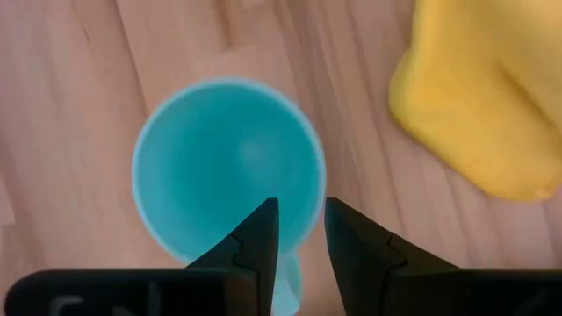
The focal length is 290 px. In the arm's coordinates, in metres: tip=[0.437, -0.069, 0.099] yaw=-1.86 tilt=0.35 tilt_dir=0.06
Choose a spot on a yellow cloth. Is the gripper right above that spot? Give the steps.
Yellow cloth: pixel (477, 82)
Where the gripper would land: (312, 179)
Offset right in the image ~ 0.106 m
Offset up in the image ~ 0.067 m
Image right, in the arm's axes = (cos(yaw), sin(yaw)) = (cos(-1.86), sin(-1.86)) = (-0.285, -0.958)
Image up, in the arm's axes = (-sin(yaw), cos(yaw)) = (0.958, -0.285)
Move = offset right * image right + offset up * image up = 0.106 * (-0.285, -0.958) + 0.067 * (0.958, -0.285) = (0.034, -0.121) m
Target = tip + move = (0.437, -0.069) + (0.034, -0.121) = (0.471, -0.190) m
Length of the move = sqrt(0.034**2 + (-0.121)**2) = 0.126 m
Lined up (within 0.02 m)? 0.126 >= 0.02, so no
